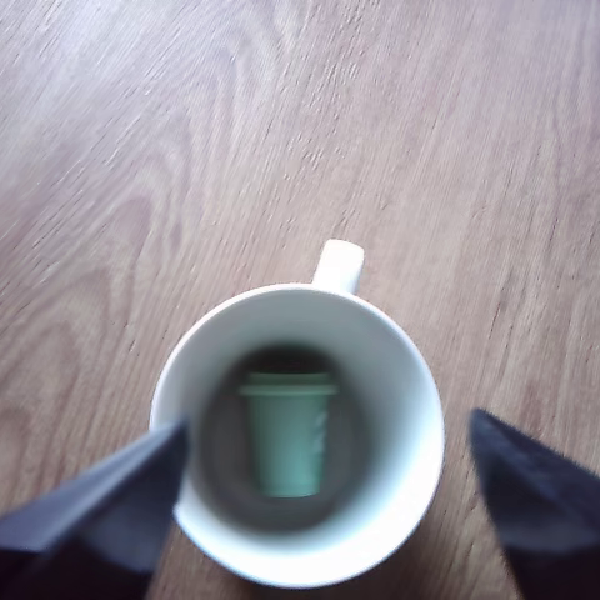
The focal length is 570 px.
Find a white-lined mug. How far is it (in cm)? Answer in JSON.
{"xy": [304, 543], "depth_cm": 17.9}
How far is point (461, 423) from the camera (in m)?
0.243
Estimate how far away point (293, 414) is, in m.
0.199
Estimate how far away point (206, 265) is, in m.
0.252
